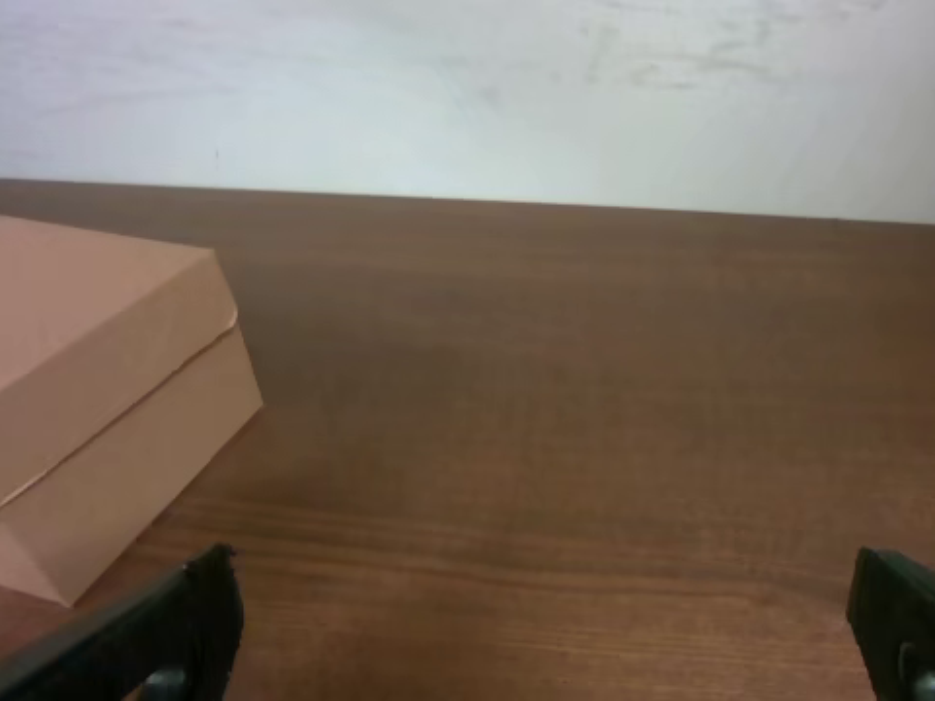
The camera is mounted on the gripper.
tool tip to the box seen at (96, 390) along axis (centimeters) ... 14.8
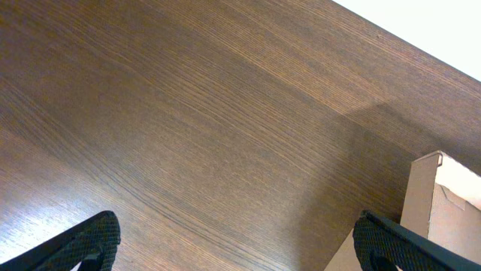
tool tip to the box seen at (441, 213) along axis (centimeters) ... 16.2
